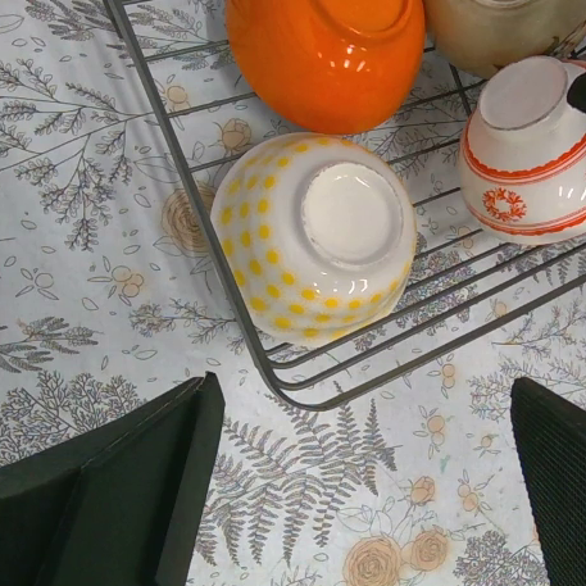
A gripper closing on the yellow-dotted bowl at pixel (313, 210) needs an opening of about ninety-five millimetres.
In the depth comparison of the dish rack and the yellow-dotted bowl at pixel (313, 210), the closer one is the yellow-dotted bowl.
